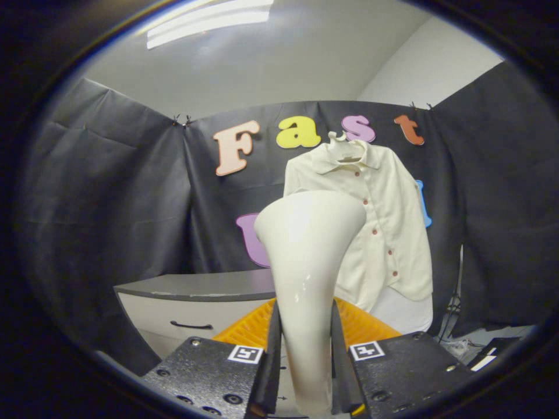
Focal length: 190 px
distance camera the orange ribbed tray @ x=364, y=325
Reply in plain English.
It's roughly 82 millimeters from the lens.
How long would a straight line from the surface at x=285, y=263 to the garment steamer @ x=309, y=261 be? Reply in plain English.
Approximately 17 millimeters.
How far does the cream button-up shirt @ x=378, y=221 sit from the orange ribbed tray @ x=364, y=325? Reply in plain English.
~454 millimeters
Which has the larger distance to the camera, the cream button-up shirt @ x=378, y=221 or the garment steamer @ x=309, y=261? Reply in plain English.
It would be the cream button-up shirt.
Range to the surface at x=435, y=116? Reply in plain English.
About 908 millimeters.
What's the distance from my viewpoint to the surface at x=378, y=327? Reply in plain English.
The surface at x=378, y=327 sits about 76 millimeters away.
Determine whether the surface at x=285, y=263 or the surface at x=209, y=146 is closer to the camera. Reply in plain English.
That's the surface at x=285, y=263.
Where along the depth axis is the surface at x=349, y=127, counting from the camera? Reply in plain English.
It's 946 millimeters away.
